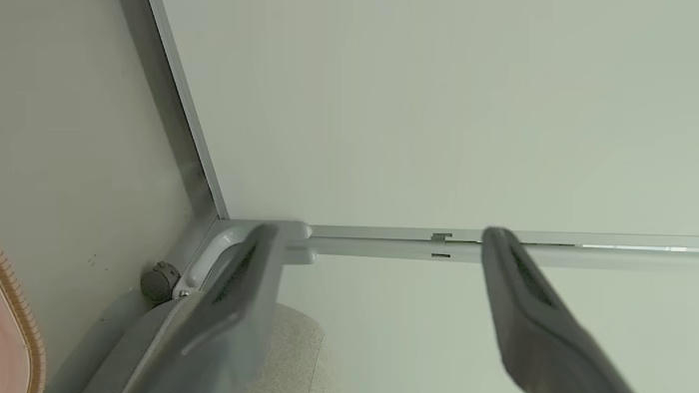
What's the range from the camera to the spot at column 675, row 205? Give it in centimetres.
That's 76.3 cm.
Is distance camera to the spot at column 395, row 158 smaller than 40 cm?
No.
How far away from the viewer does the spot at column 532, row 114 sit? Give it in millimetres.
Somewhere near 721 mm.
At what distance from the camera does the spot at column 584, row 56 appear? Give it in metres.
Its depth is about 0.659 m.
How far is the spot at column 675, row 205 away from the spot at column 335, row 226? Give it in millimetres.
Straight line: 573 mm.
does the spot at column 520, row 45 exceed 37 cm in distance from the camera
Yes.
